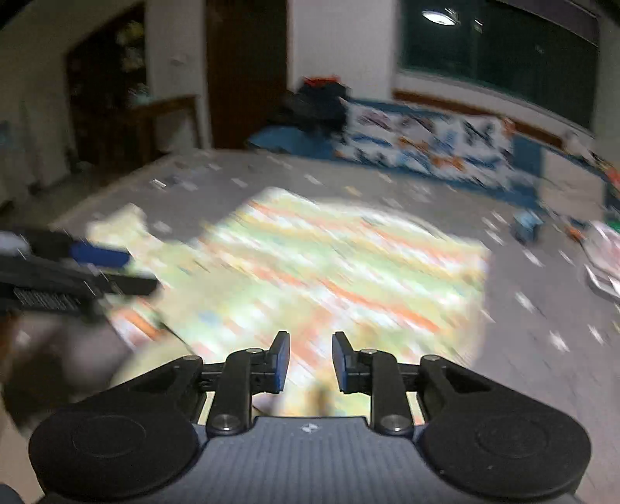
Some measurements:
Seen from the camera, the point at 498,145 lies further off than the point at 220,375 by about 1.36 metres.
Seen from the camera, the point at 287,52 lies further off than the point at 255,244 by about 1.45 metres.
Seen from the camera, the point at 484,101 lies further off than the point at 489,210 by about 1.36 metres.
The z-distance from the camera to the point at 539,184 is 1.44 metres.
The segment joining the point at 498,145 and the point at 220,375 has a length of 2.03 metres.
